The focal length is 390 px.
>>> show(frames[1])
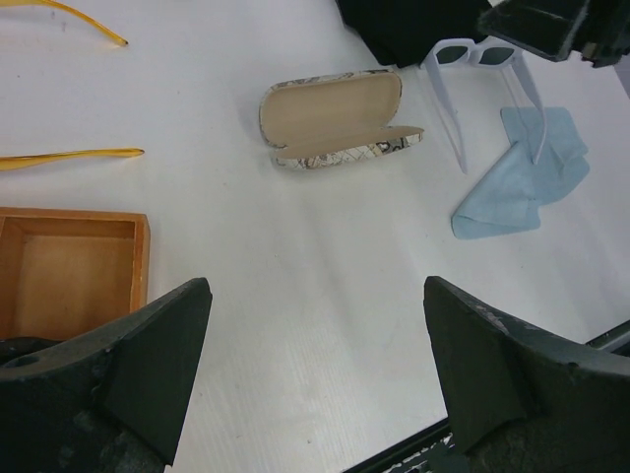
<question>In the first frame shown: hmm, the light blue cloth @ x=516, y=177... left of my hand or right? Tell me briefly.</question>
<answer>Confirmed: right.</answer>
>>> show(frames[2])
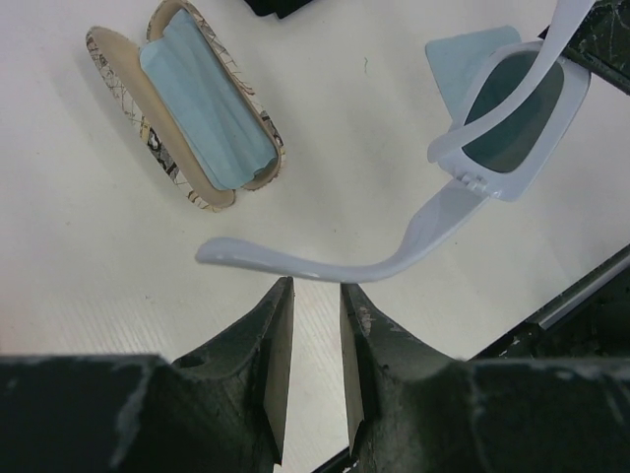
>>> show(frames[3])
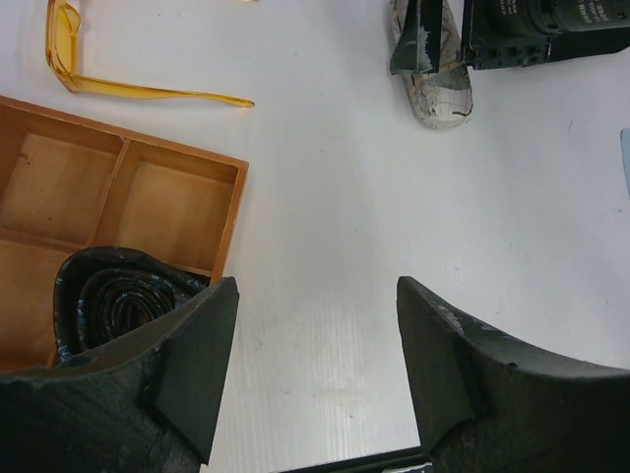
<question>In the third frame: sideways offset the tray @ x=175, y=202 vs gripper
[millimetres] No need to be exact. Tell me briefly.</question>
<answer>Something like 115 mm left.</answer>
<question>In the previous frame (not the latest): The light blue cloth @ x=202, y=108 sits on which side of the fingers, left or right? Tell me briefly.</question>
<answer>Hmm, left.</answer>
